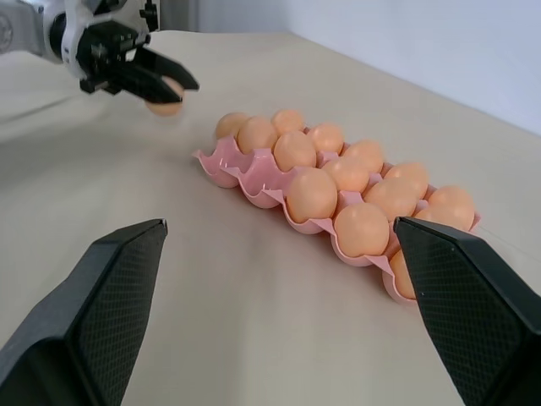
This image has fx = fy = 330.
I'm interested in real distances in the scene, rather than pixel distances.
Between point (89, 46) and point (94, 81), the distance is three centimetres.
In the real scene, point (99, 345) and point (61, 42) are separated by thirty-two centimetres, point to point.
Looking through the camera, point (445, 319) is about eight centimetres away.
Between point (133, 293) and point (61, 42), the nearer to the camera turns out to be point (133, 293).
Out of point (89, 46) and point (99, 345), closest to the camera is point (99, 345).
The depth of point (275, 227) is twenty-nine centimetres.
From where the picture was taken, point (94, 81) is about thirty centimetres away.
